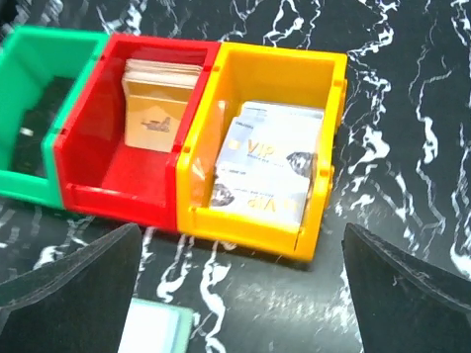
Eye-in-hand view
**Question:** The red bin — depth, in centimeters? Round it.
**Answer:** Roughly 41 cm from the viewpoint.

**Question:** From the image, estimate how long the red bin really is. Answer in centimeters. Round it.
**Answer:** It's 18 cm long.

